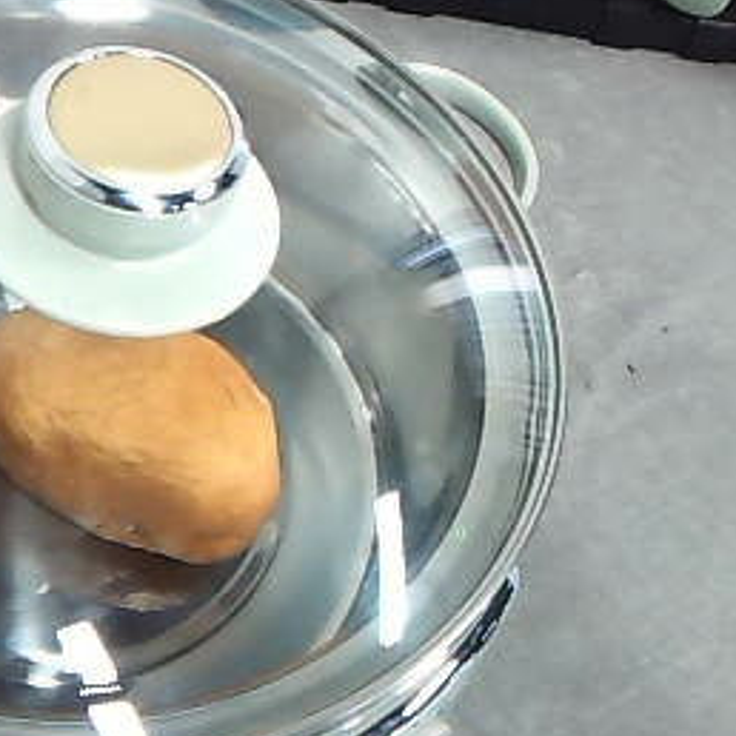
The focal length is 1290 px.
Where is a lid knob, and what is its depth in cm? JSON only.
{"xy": [141, 149], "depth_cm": 27.0}
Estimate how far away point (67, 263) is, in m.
0.276
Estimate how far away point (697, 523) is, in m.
0.509
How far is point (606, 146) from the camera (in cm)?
62.3
